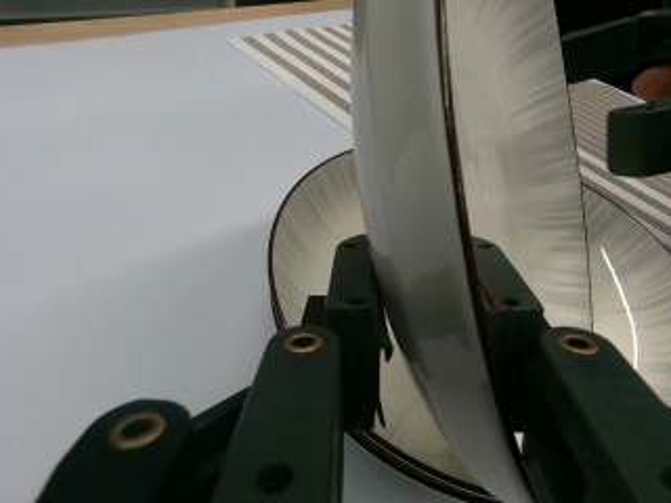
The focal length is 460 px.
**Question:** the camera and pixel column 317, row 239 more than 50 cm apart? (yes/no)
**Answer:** no

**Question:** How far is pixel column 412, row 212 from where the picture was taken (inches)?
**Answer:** 2.6 in

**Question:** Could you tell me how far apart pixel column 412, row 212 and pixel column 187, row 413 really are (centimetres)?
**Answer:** 4.2 cm

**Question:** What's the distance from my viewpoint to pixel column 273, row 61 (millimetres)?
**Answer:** 386 mm

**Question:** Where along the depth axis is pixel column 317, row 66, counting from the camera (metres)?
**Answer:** 0.390 m

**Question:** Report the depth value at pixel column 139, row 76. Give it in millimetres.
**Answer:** 340 mm

